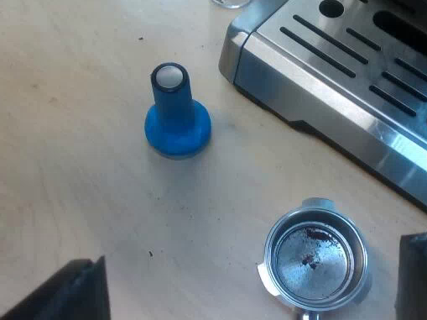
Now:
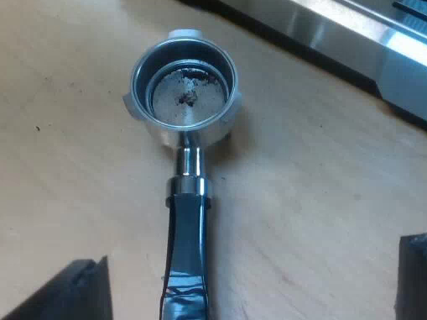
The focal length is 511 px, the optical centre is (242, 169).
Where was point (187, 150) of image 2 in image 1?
[307, 316]
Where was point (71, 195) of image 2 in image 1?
out of view
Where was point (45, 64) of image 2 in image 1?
[157, 182]
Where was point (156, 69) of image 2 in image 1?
[284, 231]
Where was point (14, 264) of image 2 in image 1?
out of view
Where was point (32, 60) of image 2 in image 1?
[144, 176]
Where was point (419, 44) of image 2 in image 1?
out of view
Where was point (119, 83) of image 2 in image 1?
[228, 210]
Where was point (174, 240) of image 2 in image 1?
out of view
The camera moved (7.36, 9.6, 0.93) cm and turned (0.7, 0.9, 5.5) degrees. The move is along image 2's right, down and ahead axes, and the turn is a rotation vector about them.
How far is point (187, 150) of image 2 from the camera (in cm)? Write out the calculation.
Match in image 1: (307, 316)
Lens distortion: small
Corrected for the turn = (307, 316) rotated by (-0.7, -0.9, -5.5) degrees = (313, 316)
Parallax in y = 316 - 150 = 166 px
Pixels from centre = 316 - 169 = 147 px
Depth = (focal length * move down - pixels from centre * move ahead) / parallax = (511 * 9.6 - 147 * 0.93) / 166 = (4905.6 - 136.71) / 166 = 4768.89 / 166 = 28.7 cm
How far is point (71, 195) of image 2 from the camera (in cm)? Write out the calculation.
Match in image 1: out of view, so can't triangulate
Depth by eye ≈ 32.1 cm
